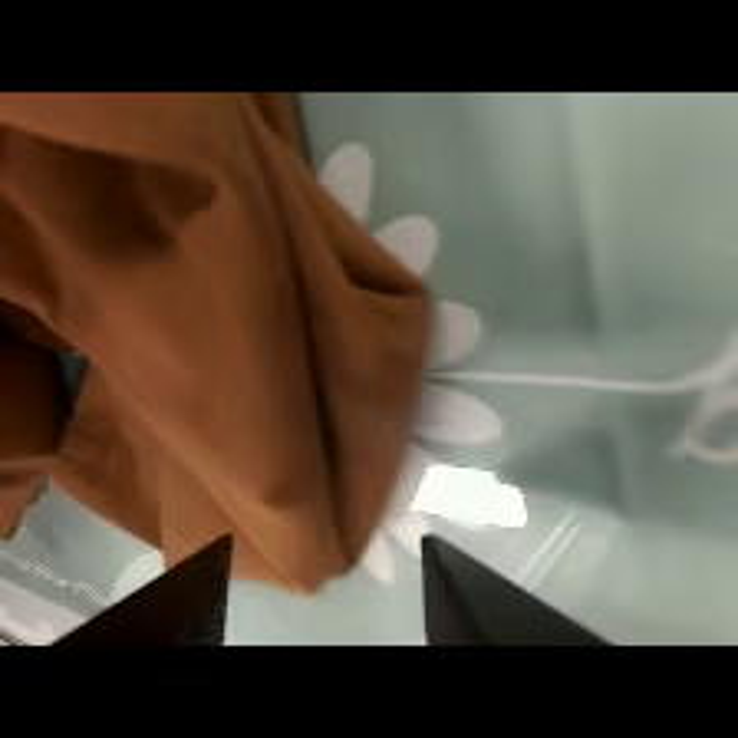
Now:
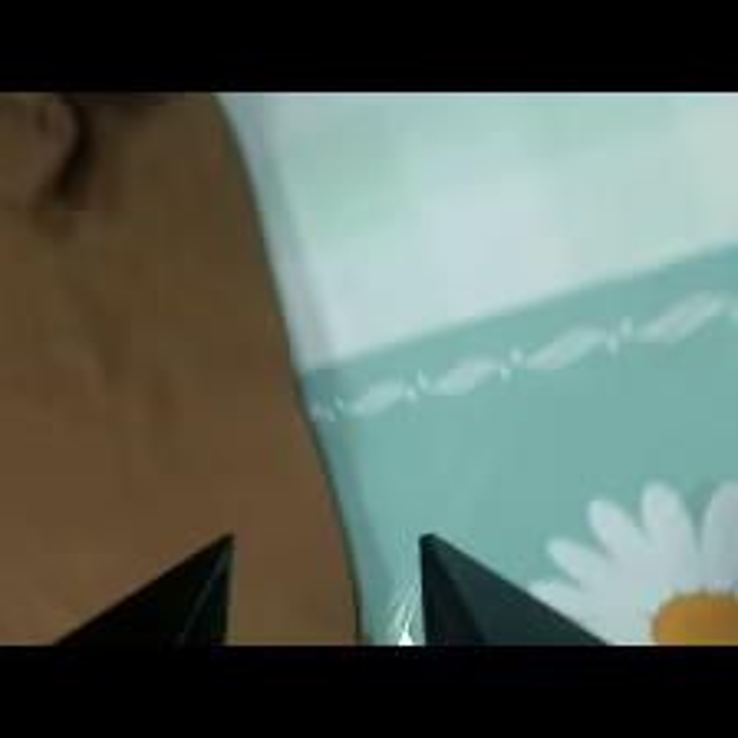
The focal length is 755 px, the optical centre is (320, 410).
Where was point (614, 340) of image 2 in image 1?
out of view
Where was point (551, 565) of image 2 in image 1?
out of view
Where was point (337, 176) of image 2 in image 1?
out of view
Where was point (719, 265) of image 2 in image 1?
out of view
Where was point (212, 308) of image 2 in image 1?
out of view
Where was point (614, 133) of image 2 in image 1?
out of view
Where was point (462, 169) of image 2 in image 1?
out of view
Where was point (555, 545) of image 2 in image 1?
out of view
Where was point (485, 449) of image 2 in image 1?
out of view
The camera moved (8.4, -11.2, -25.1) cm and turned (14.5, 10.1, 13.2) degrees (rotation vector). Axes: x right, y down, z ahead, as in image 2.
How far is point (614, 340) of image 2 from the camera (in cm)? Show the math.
Same point in image 1: out of view, so can't triangulate
Depth: about 25.3 cm
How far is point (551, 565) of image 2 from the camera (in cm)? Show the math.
Same point in image 1: out of view, so can't triangulate
Depth: about 29.0 cm
